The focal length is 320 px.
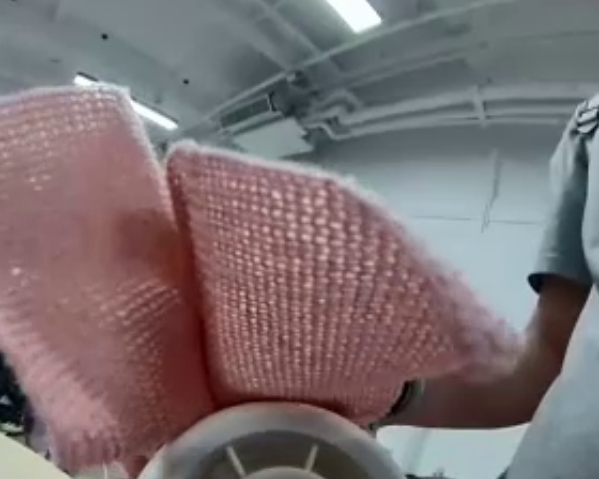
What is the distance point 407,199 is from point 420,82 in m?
1.044

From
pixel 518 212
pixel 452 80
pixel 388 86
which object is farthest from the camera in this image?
pixel 388 86

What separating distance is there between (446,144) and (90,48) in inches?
149.95

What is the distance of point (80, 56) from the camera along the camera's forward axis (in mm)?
3182

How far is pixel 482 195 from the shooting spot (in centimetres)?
246.6

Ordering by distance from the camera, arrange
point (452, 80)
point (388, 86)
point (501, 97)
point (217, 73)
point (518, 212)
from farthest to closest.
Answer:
1. point (217, 73)
2. point (388, 86)
3. point (452, 80)
4. point (518, 212)
5. point (501, 97)

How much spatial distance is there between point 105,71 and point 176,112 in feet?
3.304

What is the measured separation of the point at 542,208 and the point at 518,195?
0.199m

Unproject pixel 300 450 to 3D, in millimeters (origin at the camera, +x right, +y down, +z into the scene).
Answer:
(1, 57, 76)

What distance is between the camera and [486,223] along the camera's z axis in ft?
7.788

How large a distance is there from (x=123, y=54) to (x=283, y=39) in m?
1.914

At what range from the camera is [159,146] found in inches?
187.13

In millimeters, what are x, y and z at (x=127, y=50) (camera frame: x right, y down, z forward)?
(-1871, -2278, 3349)

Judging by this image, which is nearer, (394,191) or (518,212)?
(518,212)

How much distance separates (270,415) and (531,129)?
306.2 centimetres

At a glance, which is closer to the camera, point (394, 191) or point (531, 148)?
point (531, 148)

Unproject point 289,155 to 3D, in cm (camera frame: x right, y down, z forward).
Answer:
(-10.6, -101.5, 395.9)

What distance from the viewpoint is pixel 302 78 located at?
3.093 metres

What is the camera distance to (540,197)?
85.65 inches

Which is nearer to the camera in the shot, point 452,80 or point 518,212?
point 518,212

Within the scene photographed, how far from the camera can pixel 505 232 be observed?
7.405ft

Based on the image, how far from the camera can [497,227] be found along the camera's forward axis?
231.2 centimetres

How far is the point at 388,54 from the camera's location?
2780 mm
